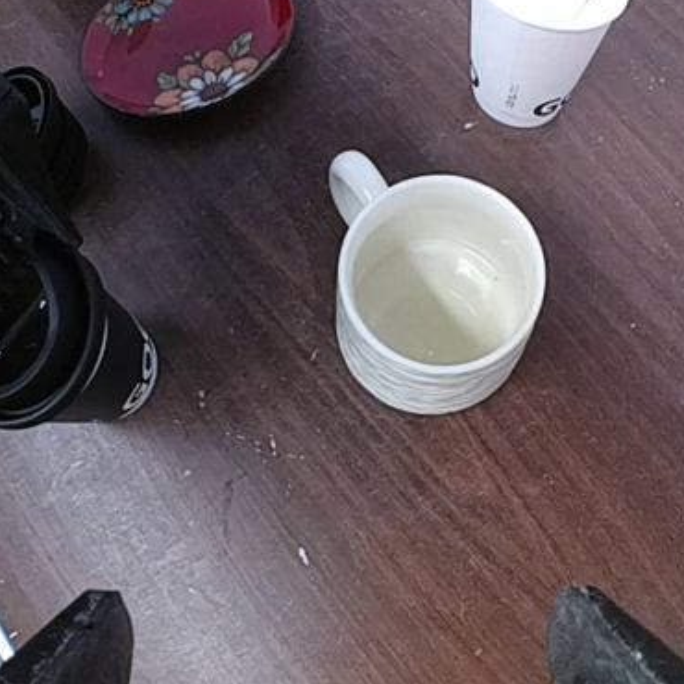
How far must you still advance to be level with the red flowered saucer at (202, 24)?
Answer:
The approach-axis offset between the TCP and the red flowered saucer at (202, 24) is 0.401 m.
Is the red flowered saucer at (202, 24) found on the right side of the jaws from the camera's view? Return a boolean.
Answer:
false
